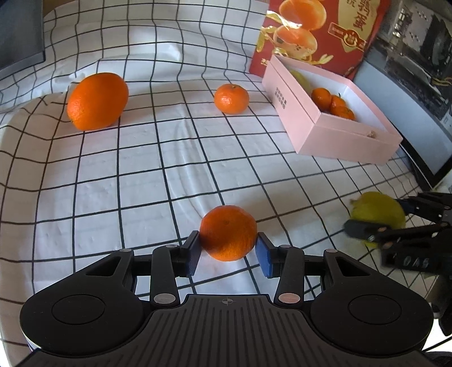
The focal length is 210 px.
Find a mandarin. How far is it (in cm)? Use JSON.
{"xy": [228, 236], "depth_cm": 13.0}
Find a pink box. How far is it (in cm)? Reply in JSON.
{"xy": [325, 135], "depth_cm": 23.7}
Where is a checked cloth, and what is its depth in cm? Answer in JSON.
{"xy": [141, 169], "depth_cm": 20.0}
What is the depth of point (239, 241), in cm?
13.1
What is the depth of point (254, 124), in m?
0.280
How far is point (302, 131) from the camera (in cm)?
24.6
